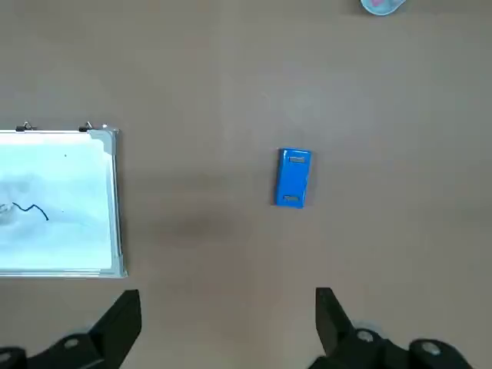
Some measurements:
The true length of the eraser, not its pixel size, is one hundred nine millimetres.
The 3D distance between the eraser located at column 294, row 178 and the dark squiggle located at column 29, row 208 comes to five hundred twenty-two millimetres.
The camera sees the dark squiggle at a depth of five hundred eighty-five millimetres.
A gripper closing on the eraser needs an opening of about sixty-one millimetres.
